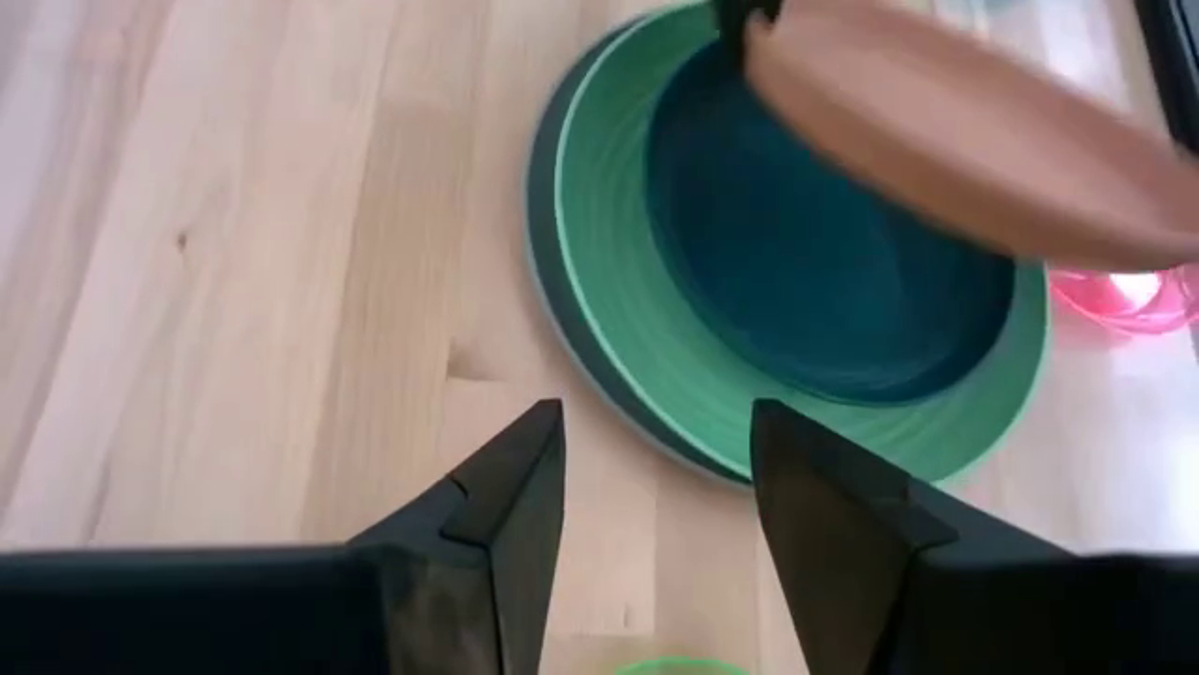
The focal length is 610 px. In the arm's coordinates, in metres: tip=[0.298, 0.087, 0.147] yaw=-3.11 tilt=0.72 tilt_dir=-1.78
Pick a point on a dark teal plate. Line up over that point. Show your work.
Dark teal plate: at (825, 265)
Where the gripper would land: (548, 504)
Offset right in the picture: about 0.130 m
Offset up in the picture: about 0.113 m
Picture right, in the arm's axes = (cos(yaw), sin(yaw)) = (cos(-3.11), sin(-3.11)) = (-1.000, -0.032)
Picture up, in the arm's axes = (-sin(yaw), cos(yaw)) = (0.032, -1.000)
Move = offset right * picture right + offset up * picture up = 0.130 * (-1.000, -0.032) + 0.113 * (0.032, -1.000) = (-0.126, -0.117) m
Goal = tip + move = (0.298, 0.087) + (-0.126, -0.117) = (0.172, -0.030) m
Length of the move = sqrt((-0.126)^2 + (-0.117)^2) = 0.172 m
Lined up already (within 0.02 m)? 0.172 >= 0.02, so no
